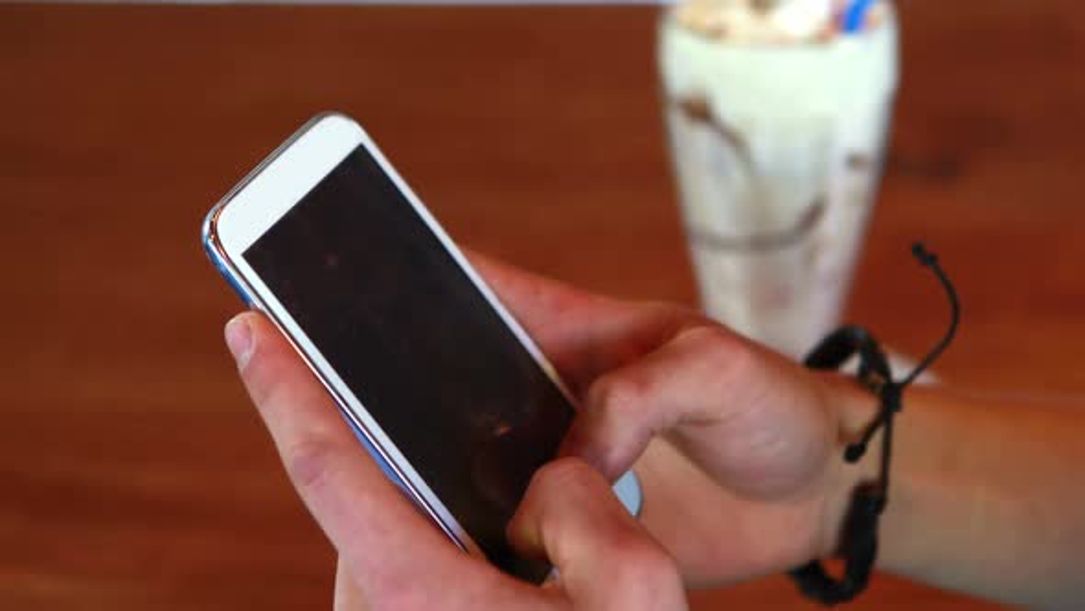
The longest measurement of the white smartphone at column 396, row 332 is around 0.136 m.
